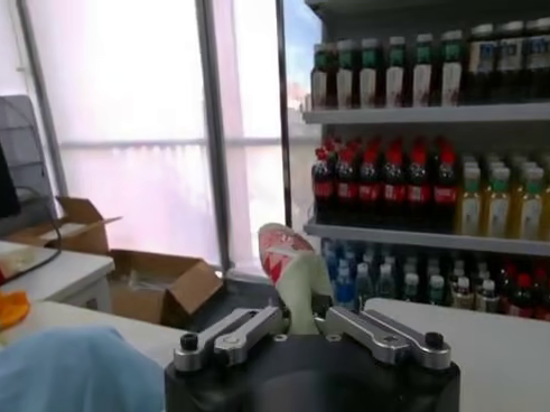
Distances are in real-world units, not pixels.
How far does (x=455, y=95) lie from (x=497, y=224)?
372 millimetres

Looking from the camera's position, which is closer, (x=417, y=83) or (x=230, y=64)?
(x=417, y=83)

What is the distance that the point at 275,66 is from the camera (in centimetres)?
174.7

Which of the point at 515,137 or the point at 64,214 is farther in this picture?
the point at 64,214

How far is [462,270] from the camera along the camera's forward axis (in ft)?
3.755

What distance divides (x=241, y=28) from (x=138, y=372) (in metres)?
1.694

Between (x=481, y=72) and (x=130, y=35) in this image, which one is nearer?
(x=481, y=72)

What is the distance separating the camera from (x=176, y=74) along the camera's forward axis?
6.433 ft

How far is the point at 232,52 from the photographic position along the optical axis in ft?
5.949

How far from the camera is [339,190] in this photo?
3.751 ft

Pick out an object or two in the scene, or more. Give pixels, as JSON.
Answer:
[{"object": "blue cloth", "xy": [54, 375]}]

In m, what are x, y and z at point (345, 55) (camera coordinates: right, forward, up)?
(0.205, 1.075, 0.436)

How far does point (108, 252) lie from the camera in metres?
2.290

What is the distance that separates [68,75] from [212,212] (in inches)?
46.74

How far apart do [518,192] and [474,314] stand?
581mm

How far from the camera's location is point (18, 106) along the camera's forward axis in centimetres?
229.9

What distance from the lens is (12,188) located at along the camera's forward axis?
983mm

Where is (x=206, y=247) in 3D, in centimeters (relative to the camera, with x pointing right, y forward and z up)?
(-40.6, 219.7, -25.0)
